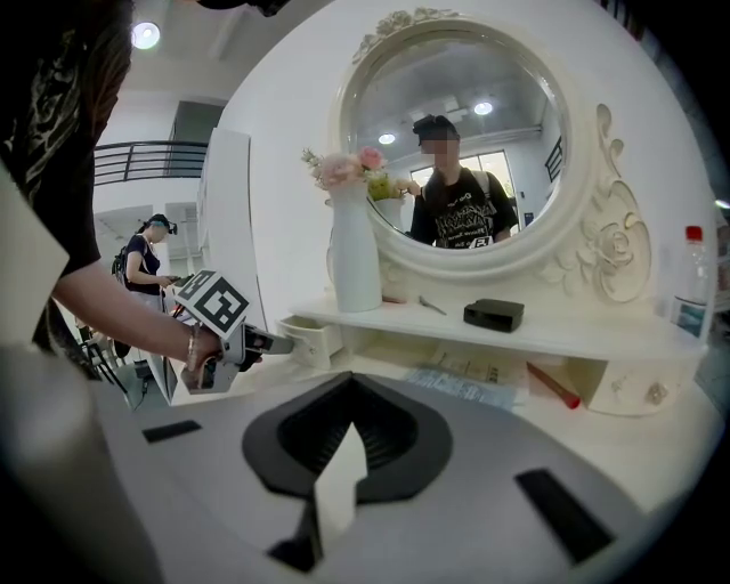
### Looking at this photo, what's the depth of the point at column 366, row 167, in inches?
9.9 inches

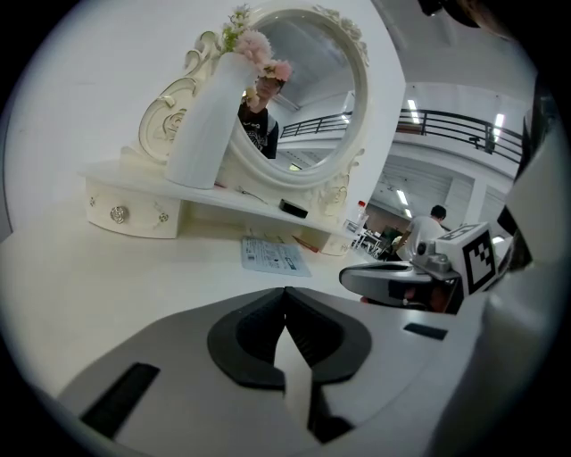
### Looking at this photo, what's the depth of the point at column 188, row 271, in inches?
5.9 inches

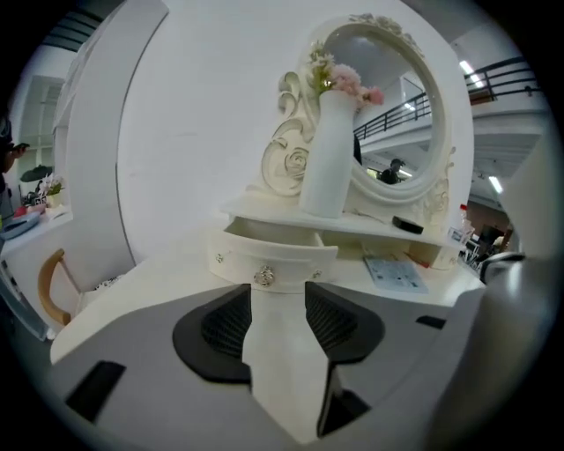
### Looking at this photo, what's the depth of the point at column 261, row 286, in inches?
6.4 inches

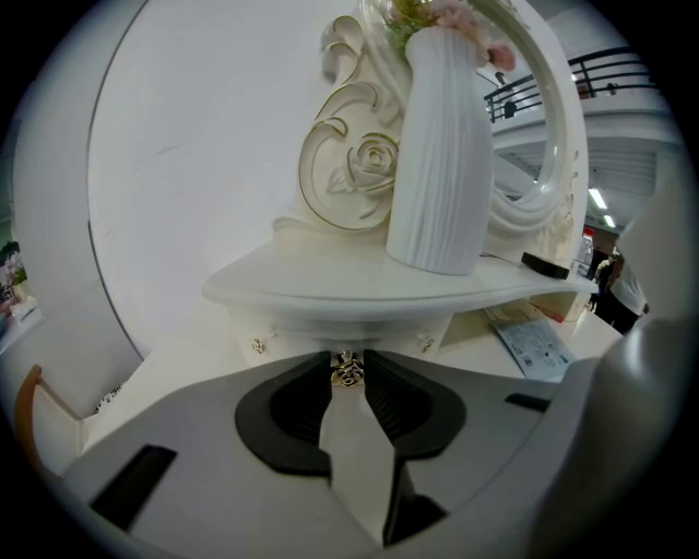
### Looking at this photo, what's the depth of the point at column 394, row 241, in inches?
5.6 inches

